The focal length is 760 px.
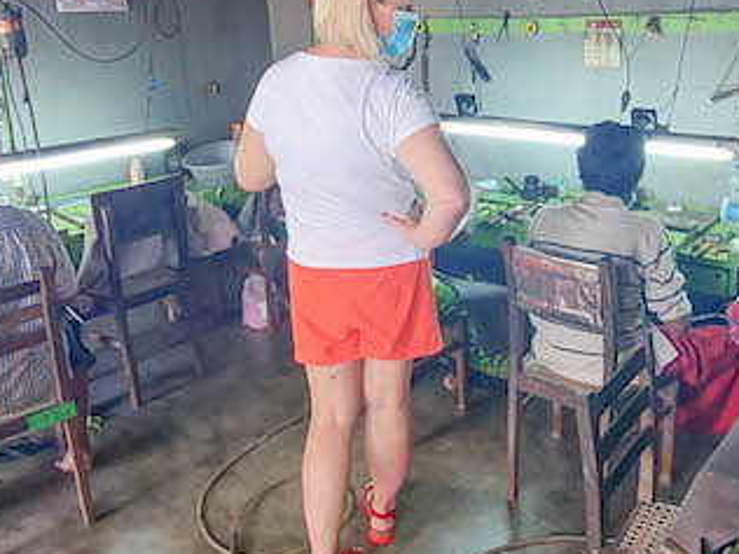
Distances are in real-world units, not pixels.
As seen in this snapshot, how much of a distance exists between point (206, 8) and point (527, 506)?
384 cm

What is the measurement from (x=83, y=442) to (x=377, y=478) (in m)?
1.22

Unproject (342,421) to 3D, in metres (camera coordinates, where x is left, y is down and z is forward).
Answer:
(0.06, 0.43, 2.33)

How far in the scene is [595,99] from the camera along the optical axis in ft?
13.9

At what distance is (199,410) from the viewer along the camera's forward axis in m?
3.91

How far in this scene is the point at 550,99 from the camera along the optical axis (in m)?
4.43

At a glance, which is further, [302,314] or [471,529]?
[471,529]

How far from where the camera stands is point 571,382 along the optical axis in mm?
2714

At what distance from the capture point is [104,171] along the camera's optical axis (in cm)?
501

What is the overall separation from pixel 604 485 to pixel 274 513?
50.6 inches

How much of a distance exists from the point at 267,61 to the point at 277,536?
3682 mm

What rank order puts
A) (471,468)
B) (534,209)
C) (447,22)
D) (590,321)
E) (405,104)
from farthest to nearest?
(447,22)
(534,209)
(471,468)
(590,321)
(405,104)

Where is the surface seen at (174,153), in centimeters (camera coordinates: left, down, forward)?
(126, -83, 517)

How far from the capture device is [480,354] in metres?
3.84

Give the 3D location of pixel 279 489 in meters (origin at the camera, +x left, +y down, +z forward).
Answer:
(0.34, 0.86, 3.23)

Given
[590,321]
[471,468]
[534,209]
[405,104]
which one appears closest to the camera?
[405,104]

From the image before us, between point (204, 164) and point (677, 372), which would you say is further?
point (204, 164)

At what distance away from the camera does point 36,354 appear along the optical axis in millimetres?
2940

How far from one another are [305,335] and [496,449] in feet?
4.79

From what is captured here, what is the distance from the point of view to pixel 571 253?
2.49 m

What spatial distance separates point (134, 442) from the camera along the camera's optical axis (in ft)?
12.0

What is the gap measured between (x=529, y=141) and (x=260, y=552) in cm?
284
